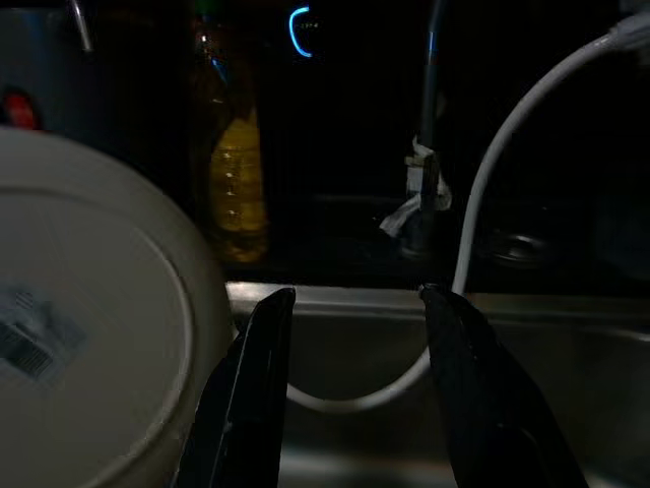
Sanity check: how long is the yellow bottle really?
Around 150 mm, longest side.

